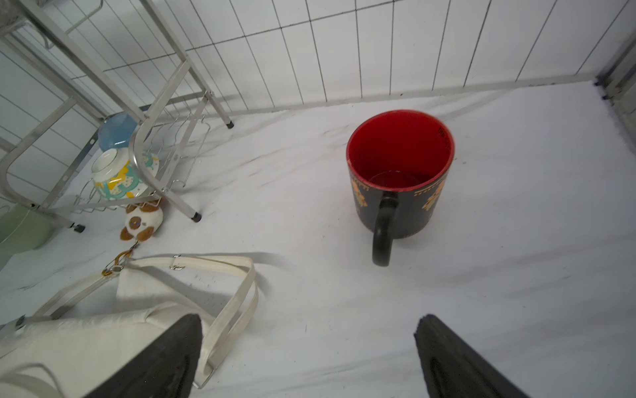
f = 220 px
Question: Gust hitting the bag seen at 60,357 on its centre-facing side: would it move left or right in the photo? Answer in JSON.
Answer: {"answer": "left"}

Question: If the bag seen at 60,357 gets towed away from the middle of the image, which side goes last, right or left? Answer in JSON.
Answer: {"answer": "right"}

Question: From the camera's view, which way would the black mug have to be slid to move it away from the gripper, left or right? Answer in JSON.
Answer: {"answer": "right"}

